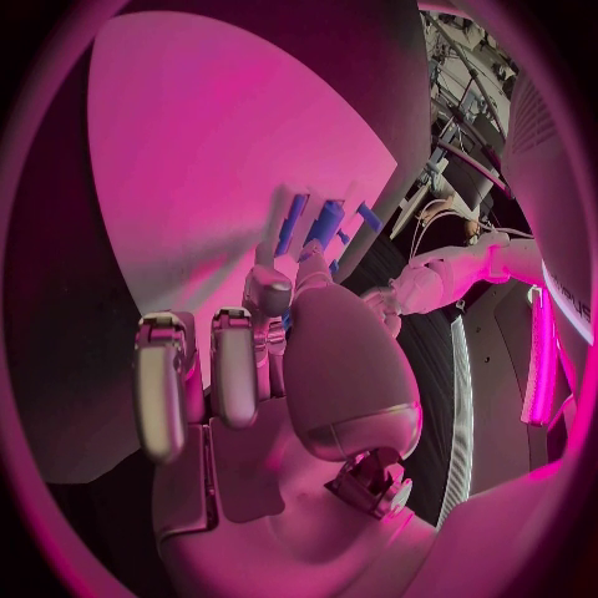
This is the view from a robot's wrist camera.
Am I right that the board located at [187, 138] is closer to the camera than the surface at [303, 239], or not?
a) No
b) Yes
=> b) Yes
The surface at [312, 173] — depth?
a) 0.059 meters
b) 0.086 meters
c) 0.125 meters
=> c) 0.125 meters
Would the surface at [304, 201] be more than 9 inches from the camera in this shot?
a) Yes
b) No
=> b) No
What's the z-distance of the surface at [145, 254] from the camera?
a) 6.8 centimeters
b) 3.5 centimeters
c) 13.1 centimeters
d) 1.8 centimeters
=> a) 6.8 centimeters
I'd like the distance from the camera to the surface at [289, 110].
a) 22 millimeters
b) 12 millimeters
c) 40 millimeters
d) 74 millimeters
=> d) 74 millimeters
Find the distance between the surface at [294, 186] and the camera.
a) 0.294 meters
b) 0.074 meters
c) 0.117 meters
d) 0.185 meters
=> c) 0.117 meters
